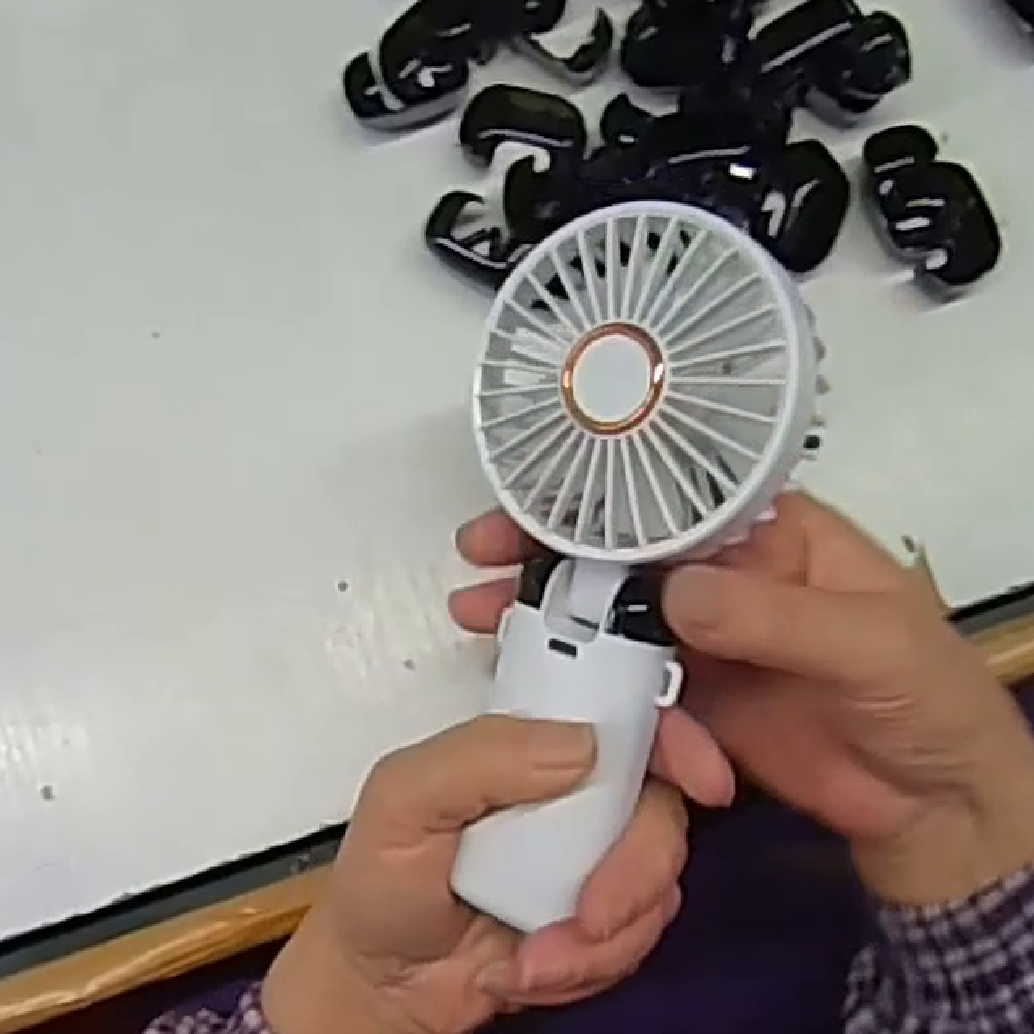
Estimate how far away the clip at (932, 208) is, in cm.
38.7
